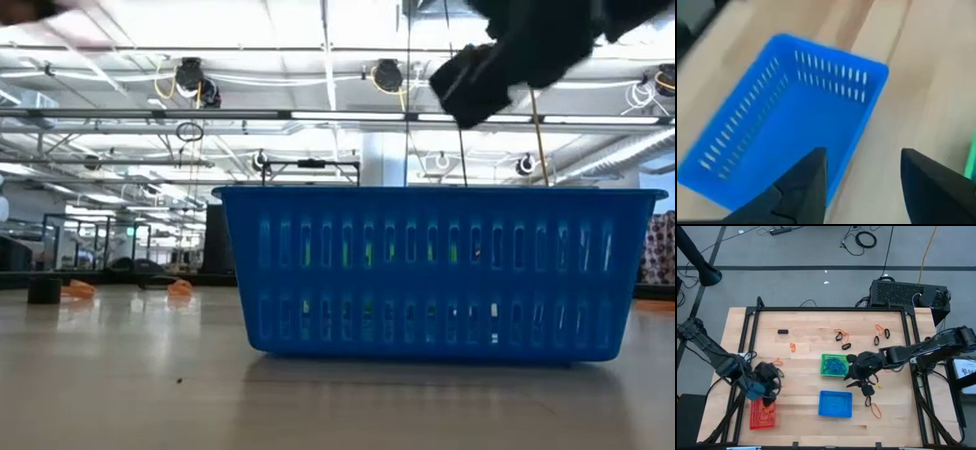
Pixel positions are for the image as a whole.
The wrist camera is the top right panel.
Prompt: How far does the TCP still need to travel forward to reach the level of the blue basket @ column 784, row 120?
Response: 167 millimetres forward.

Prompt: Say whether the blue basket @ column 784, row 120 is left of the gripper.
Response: yes

